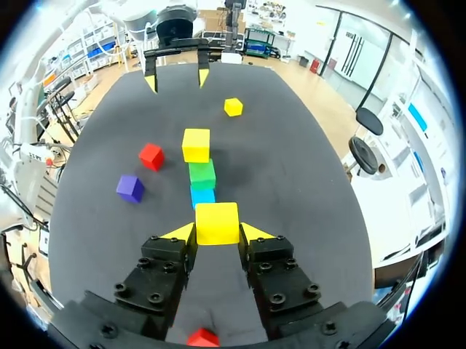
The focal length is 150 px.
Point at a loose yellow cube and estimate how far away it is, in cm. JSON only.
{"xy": [233, 107], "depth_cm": 31.8}
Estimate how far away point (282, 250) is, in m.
0.065
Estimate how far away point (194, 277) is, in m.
0.165
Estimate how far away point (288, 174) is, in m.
0.266
